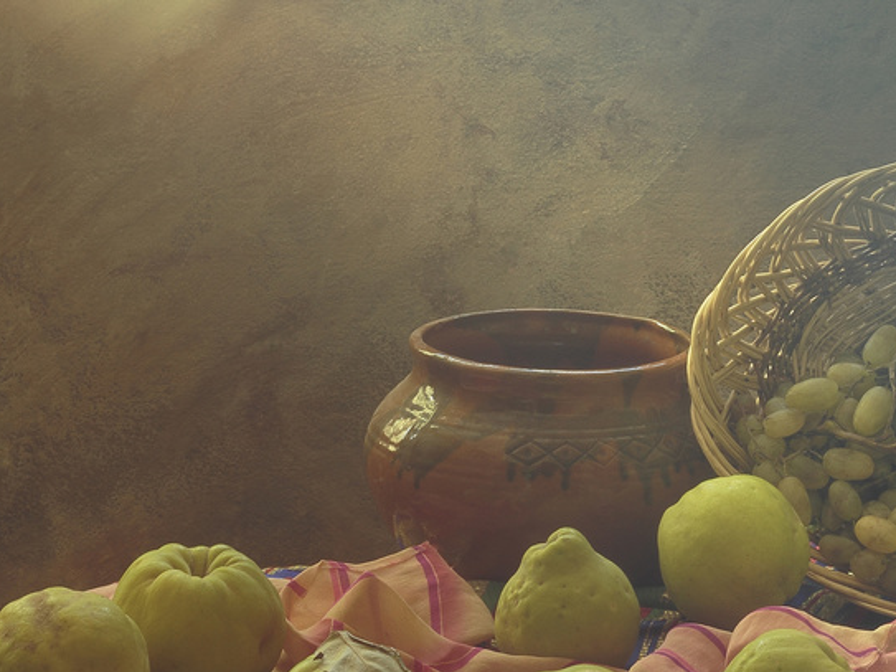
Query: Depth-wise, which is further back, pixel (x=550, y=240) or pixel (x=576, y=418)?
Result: Pixel (x=550, y=240).
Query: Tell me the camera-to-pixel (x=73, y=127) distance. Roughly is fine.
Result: Approximately 1.7 meters.
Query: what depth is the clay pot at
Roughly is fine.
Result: Approximately 1.3 meters.
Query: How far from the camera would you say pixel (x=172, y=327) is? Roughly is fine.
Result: Approximately 1.8 meters.
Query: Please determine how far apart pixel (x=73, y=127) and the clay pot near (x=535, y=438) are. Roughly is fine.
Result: Approximately 0.6 meters.
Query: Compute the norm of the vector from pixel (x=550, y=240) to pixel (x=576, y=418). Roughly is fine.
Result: Approximately 0.5 meters.
